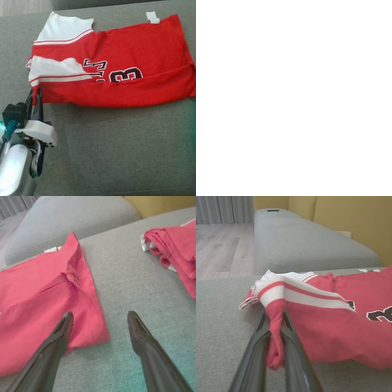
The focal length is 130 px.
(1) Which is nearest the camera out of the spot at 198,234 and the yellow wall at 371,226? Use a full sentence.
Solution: From the camera's viewpoint, the closer of the spot at 198,234 and the yellow wall at 371,226 is the yellow wall at 371,226.
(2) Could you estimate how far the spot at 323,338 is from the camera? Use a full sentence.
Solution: The estimated depth of the spot at 323,338 from the camera is 12.0 centimeters.
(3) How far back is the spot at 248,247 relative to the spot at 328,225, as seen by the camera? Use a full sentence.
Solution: The additional distance from the camera to the spot at 248,247, beyond the spot at 328,225, is 48.6 centimeters.
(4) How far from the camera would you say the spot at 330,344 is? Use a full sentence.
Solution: The spot at 330,344 is at a depth of 12.1 centimeters.
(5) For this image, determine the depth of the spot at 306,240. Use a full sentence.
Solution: The depth of the spot at 306,240 is 68.3 centimeters.
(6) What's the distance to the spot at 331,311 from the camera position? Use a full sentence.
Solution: The spot at 331,311 lies at roughly 13.1 centimeters from the camera.
